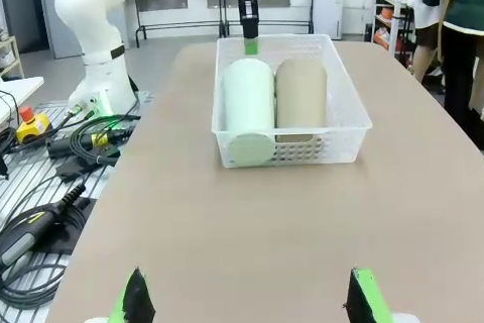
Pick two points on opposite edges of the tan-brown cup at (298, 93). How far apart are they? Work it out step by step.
True span ≈ 7.4 cm
Edge pixels: (276, 93), (326, 93)
Apparent span = 326 − 276 = 50 px
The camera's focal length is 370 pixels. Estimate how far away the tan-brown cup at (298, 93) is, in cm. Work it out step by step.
Depth = focal length × true span / apparent span = 370 × 7.4 / 50 = 54.8 cm
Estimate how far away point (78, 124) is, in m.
0.855
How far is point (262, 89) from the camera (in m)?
0.519
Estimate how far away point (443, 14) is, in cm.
166.0
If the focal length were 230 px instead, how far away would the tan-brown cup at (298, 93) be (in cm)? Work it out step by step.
Depth = focal length × true span / apparent span = 230 × 7.4 / 50 = 34.0 cm
